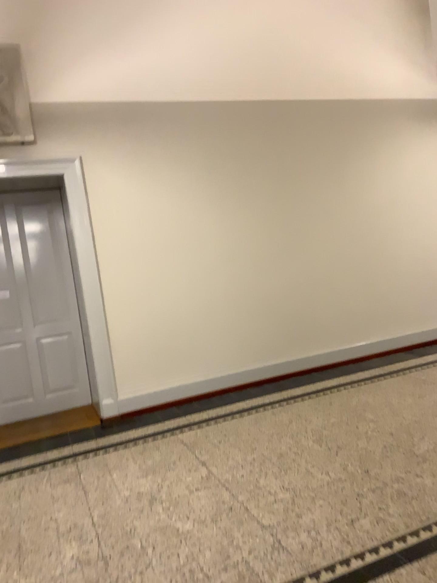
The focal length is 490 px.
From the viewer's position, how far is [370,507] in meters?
2.61

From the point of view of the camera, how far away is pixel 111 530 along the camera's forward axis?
2.68 m

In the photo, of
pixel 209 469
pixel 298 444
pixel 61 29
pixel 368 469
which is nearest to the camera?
pixel 368 469

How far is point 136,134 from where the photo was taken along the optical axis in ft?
15.5

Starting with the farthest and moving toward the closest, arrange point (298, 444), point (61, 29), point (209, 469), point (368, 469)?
point (61, 29) > point (298, 444) > point (209, 469) > point (368, 469)

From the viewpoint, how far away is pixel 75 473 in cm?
351

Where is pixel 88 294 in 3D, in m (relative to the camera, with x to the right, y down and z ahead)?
(-1.22, 0.04, 4.53)

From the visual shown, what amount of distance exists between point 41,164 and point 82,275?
1056 millimetres

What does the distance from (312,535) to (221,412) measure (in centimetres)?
217

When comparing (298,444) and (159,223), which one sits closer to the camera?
(298,444)

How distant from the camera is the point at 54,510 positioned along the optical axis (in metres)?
3.00

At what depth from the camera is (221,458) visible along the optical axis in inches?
138

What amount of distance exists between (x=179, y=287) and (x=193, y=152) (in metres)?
1.36

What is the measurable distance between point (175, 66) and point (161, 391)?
3.20 meters

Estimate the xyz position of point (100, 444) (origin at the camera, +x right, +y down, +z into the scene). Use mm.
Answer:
(-992, 1283, 4055)

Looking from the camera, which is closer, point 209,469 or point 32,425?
point 209,469

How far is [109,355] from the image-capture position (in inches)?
182

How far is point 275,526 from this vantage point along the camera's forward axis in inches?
99.9

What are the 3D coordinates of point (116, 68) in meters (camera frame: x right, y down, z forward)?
(-0.98, -2.10, 4.63)

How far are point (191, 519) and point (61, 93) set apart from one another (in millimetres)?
3761

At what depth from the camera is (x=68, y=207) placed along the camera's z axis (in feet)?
14.7

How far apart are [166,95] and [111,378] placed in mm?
2800
